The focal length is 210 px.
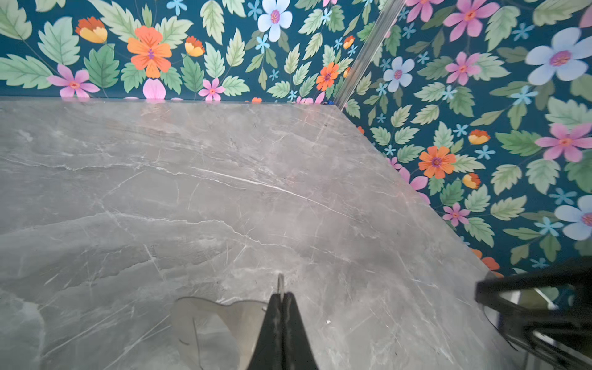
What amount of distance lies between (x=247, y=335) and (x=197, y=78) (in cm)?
47.6

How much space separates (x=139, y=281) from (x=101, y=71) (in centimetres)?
36.5

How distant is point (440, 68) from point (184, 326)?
2.437 ft

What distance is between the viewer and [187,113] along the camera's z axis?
433 millimetres

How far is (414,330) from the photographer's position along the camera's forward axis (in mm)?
320

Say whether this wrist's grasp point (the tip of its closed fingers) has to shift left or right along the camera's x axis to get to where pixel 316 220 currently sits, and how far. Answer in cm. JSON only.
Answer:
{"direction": "right", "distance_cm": 6.1}

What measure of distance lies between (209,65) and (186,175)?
10.37 inches

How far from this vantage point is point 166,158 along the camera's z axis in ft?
1.144

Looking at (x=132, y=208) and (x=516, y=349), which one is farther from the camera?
(x=516, y=349)

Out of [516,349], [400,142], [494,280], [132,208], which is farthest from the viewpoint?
[400,142]

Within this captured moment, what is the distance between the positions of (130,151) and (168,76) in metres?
0.191

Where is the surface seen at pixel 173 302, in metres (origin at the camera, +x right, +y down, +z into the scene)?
(-0.125, 0.123, 0.235)

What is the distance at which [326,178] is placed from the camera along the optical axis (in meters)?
0.469

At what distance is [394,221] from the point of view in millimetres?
462

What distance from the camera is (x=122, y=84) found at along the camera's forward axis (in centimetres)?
40.2

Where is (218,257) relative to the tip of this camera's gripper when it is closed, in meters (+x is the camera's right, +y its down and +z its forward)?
(-0.089, 0.039, 0.188)

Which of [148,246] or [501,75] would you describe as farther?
[501,75]

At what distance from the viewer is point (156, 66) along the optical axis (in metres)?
0.410

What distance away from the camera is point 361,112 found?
734 mm

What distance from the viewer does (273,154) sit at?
0.455m

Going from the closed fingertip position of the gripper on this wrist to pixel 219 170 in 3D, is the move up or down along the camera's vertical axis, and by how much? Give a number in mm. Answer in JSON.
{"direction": "up", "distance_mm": 79}

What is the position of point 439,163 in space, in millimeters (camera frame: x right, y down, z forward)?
(438, -61, 581)

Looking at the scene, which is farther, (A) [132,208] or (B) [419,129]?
(B) [419,129]

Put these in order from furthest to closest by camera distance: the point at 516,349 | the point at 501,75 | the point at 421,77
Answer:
the point at 421,77 → the point at 501,75 → the point at 516,349

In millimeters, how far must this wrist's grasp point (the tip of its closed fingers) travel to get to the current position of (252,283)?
200

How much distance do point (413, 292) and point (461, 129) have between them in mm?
421

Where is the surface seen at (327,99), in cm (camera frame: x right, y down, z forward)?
(15.6, -29.6, 74.8)
